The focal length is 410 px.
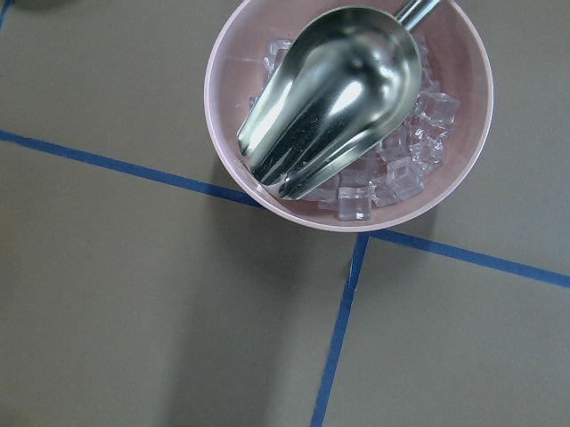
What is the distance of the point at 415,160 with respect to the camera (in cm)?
32.3

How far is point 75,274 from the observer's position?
0.375 m

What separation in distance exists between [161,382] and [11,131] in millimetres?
279

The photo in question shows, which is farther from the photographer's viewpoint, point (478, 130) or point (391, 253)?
point (391, 253)

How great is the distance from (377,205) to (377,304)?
0.092 metres

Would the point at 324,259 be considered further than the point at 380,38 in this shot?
Yes

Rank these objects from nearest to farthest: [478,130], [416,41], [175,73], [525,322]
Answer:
[478,130], [416,41], [525,322], [175,73]

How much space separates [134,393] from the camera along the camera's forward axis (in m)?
0.359

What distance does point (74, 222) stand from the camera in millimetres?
382

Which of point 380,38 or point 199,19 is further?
point 199,19

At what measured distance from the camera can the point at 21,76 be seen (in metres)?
0.403

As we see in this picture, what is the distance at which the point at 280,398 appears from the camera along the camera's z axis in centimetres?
35.3

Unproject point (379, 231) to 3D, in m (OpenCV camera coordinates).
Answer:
(0.084, 0.018, 0.368)

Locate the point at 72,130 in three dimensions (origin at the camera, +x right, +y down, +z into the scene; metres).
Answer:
(-0.204, -0.078, 0.394)

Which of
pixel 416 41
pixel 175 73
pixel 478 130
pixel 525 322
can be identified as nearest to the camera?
pixel 478 130

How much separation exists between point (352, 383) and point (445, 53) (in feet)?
0.919

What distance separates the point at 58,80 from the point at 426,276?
39.3 cm

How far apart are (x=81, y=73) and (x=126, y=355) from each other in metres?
0.271

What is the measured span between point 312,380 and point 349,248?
0.118 m

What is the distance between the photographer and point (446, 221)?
0.365 m

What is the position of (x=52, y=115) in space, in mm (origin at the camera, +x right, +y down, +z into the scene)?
(-226, -94, 397)

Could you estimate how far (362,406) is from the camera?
0.349 m

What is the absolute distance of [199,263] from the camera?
0.371 metres
